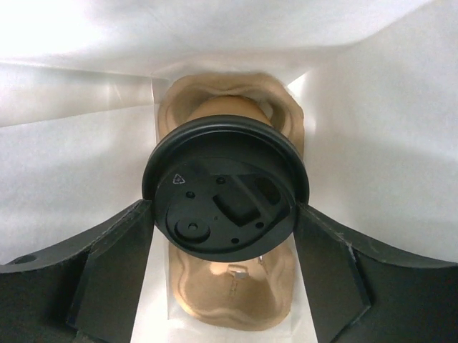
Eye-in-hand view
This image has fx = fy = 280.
**Which way should I jog the tool to line it up with the tan pulp cup carrier, left or right?**
Left.

**how much further does the gripper need to advance to be level with the tan pulp cup carrier**
10.6 centimeters.

